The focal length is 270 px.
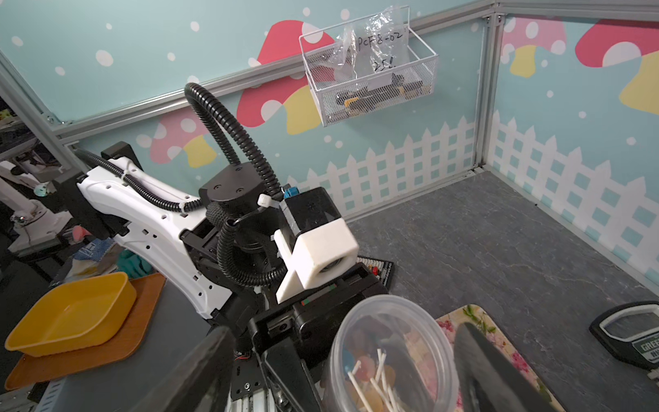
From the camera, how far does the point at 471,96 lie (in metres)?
0.77

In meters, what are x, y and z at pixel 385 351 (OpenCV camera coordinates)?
(0.027, 0.065, 0.134)

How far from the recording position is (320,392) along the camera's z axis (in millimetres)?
186

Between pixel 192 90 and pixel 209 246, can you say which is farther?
pixel 209 246

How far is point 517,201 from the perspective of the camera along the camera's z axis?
0.71 meters

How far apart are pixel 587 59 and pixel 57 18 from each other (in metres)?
0.98

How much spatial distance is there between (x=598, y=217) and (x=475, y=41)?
19.01 inches

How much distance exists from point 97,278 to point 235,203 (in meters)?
0.79

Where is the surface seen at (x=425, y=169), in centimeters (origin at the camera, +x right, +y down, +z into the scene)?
(31.3, -11.3, 87.5)

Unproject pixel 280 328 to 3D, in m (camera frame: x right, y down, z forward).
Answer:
(-0.034, 0.080, 0.199)

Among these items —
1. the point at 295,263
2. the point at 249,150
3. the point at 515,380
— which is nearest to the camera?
the point at 515,380

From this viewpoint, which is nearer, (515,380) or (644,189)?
(515,380)

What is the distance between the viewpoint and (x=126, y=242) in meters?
0.43

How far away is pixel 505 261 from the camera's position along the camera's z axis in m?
0.59

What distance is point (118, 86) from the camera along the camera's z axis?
56.9 centimetres

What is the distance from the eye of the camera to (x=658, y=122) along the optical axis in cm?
42.9

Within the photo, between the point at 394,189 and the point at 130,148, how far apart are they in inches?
27.48

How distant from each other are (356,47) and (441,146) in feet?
1.38

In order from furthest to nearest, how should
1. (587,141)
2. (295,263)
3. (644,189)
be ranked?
(587,141)
(644,189)
(295,263)

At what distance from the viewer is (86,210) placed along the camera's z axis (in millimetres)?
386

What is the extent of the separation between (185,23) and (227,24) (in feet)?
0.26

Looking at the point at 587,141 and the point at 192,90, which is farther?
the point at 587,141

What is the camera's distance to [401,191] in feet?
2.96
